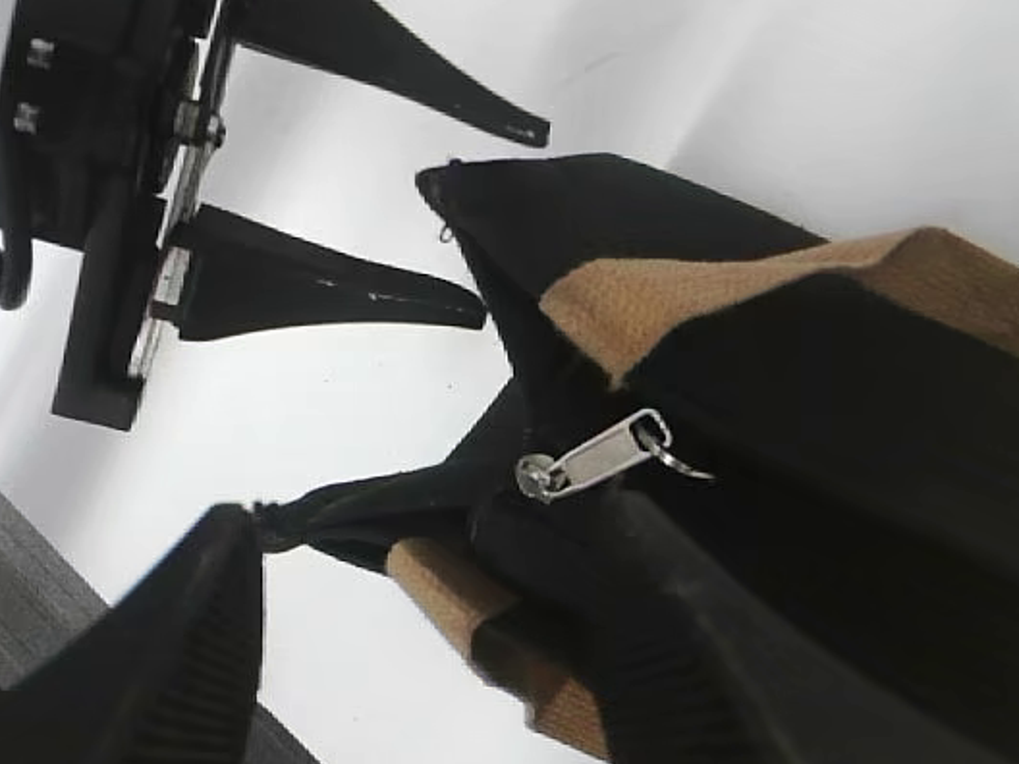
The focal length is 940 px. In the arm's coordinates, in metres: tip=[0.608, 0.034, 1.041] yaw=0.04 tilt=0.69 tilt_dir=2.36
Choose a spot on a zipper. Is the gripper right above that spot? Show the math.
Zipper: at (637, 440)
Where the gripper would land: (760, 482)
Gap right in the picture ≈ 0.007 m (measured parallel to the ground, though from here the point appears left of the landing spot)
Gap up in the picture ≈ 0.017 m
Picture right, in the arm's axes = (cos(yaw), sin(yaw)) = (cos(0.04), sin(0.04)) = (0.999, 0.040)
Picture up, in the arm's axes = (-sin(yaw), cos(yaw)) = (-0.040, 0.999)
Move = gap right × picture right + gap up × picture up = 0.007 × (0.999, 0.040) + 0.017 × (-0.040, 0.999) = (0.006, 0.017) m
Goal = tip + move = (0.608, 0.034) + (0.006, 0.017) = (0.614, 0.051) m
Length of the move = √(0.006² + 0.017²) = 0.018 m
Lined up (within 0.02 m)? 0.018 < 0.02, so yes
